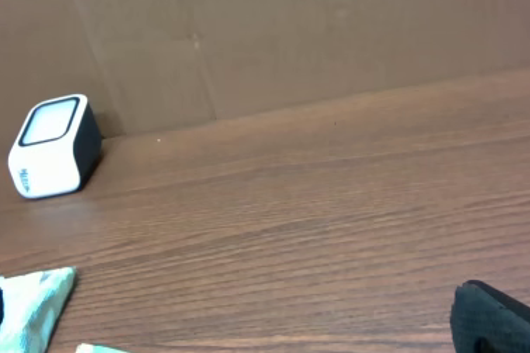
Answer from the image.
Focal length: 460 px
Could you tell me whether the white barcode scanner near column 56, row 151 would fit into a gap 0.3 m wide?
yep
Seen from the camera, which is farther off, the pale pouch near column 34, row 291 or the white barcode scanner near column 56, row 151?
white barcode scanner
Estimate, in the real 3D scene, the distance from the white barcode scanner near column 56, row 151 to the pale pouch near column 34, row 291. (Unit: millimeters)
211
